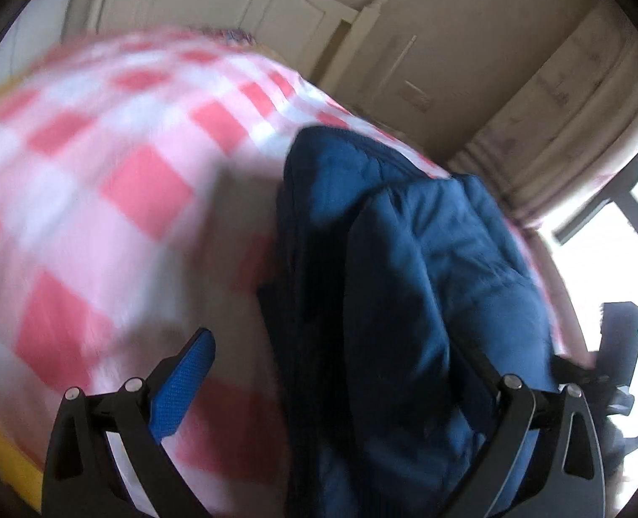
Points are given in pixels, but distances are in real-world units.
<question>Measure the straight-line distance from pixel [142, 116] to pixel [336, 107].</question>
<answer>Approx. 410 mm.</answer>
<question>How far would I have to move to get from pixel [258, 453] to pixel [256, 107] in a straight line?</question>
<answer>Approx. 337 mm.</answer>
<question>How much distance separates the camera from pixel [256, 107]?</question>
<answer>Approx. 274 mm.</answer>
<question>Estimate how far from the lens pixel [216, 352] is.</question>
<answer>Approx. 128 mm.</answer>
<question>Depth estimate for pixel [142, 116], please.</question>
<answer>Approx. 148 mm.</answer>
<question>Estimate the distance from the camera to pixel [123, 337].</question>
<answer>Approx. 98 mm.</answer>
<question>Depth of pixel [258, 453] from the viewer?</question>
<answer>Approx. 103 mm.</answer>
